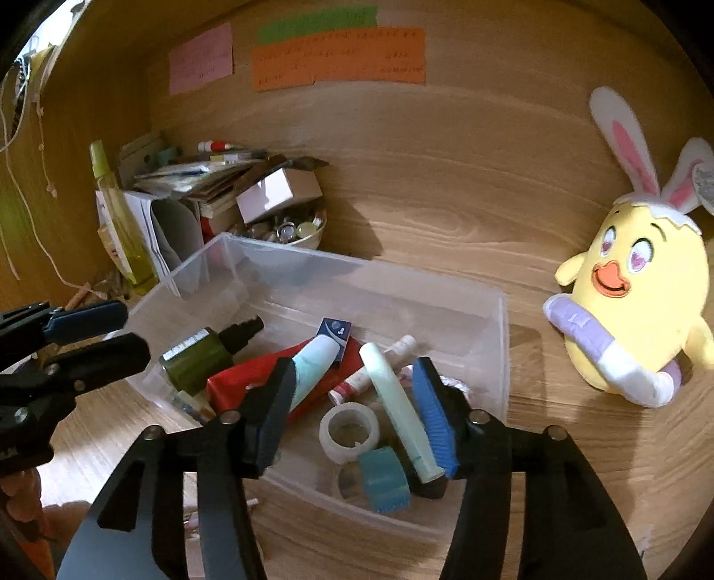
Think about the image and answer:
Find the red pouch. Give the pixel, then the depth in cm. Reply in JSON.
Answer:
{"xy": [242, 378], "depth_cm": 18.1}

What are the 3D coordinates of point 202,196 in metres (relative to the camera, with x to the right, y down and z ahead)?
(-0.160, -0.107, 0.252)

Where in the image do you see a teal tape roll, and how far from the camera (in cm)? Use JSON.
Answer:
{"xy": [383, 479], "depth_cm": 11.2}

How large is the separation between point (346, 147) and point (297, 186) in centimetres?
7.2

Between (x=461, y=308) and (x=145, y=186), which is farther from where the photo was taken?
(x=145, y=186)

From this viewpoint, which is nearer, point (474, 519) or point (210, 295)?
point (474, 519)

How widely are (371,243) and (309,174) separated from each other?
0.114 meters

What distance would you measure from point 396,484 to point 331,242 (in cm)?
30.2

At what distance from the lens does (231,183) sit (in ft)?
0.871

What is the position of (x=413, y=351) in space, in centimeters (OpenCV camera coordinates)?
(5.2, 4.6, 22.7)

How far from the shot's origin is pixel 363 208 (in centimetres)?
31.6

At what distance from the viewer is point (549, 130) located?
0.177 m

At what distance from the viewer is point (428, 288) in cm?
19.6

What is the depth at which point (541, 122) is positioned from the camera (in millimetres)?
177

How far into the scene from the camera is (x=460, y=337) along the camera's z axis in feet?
0.691

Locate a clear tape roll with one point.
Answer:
(350, 431)

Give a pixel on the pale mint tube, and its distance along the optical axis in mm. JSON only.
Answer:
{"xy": [400, 411], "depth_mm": 161}

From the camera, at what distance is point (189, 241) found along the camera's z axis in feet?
0.889

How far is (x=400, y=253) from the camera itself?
33.4 centimetres

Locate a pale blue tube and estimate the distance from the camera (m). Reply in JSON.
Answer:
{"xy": [312, 361], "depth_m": 0.191}

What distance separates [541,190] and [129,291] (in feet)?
1.752

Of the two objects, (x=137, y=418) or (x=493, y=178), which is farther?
(x=493, y=178)
